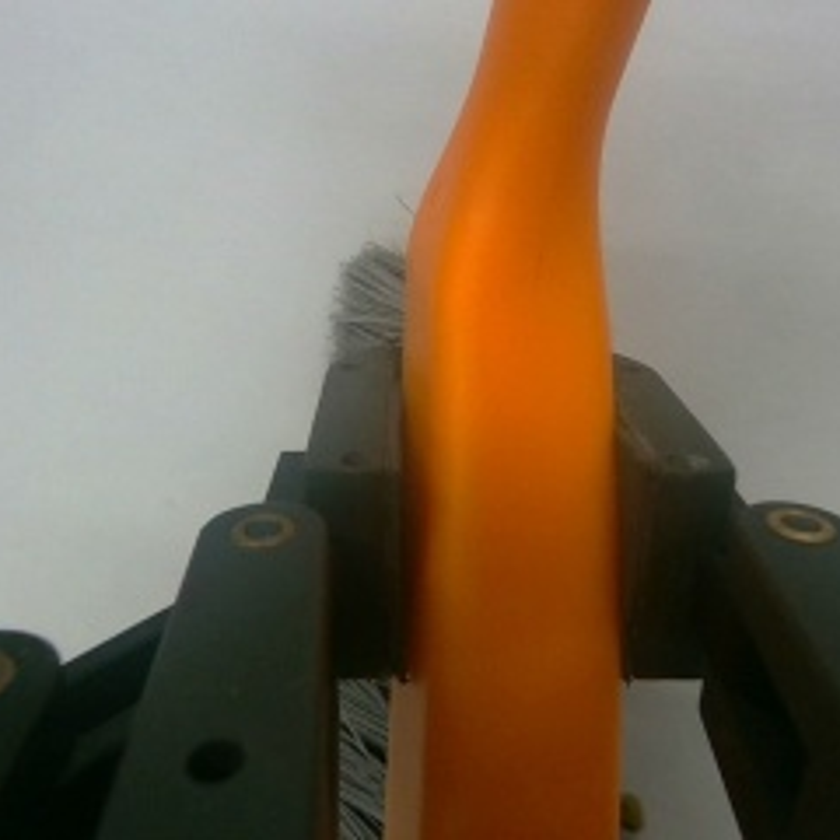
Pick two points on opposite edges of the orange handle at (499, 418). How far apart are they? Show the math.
Physical span: about 2.3 cm
Edge pixels: (404, 415), (614, 423)
Span in pixels = sqrt((614 - 404)^2 + (423 - 415)^2) = 210 px
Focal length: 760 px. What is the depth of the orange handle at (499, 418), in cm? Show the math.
Depth = focal length * physical span / span in pixels = 760 * 2.3 / 210 = 8.3 cm
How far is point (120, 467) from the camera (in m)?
0.15
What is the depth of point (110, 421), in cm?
15.8
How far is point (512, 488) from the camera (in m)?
0.08
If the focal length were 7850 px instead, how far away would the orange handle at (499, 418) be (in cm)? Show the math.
Depth = focal length * physical span / span in pixels = 7850 * 2.3 / 210 = 86.0 cm
